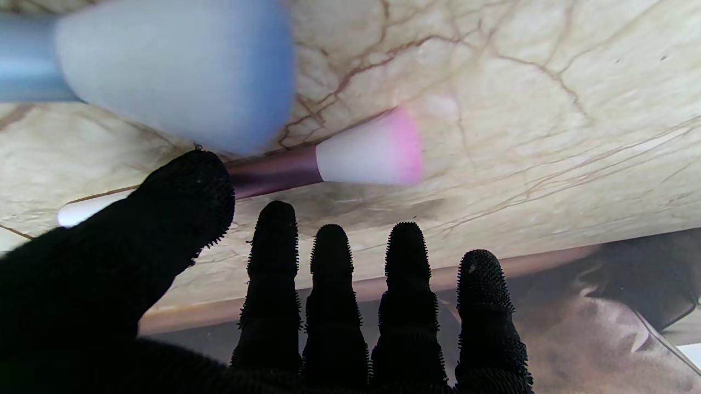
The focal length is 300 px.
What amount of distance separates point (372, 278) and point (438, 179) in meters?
0.289

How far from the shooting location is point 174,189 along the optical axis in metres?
0.073

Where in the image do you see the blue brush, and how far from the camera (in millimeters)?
(164, 71), 47 millimeters

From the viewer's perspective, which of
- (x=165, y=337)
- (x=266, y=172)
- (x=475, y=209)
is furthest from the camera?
(x=165, y=337)

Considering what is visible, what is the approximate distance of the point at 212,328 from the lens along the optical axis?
447 mm

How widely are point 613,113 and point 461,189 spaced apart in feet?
0.206

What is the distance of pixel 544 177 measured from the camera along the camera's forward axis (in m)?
0.148

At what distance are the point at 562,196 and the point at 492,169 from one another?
0.081 m

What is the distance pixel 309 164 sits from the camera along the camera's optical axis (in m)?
0.102

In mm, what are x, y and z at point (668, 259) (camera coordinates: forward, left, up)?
(340, -378, -60)

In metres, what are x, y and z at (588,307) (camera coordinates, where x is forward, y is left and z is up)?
(0.340, -0.283, -0.115)

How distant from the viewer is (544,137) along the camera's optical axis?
0.366ft

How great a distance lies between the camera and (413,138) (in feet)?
0.331

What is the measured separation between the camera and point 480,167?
0.129 m

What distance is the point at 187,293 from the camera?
0.353 m

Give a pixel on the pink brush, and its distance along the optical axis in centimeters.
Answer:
(306, 167), 10.3 centimeters

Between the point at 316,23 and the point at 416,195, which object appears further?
the point at 416,195

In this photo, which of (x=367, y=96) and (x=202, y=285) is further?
(x=202, y=285)

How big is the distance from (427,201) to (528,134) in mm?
61
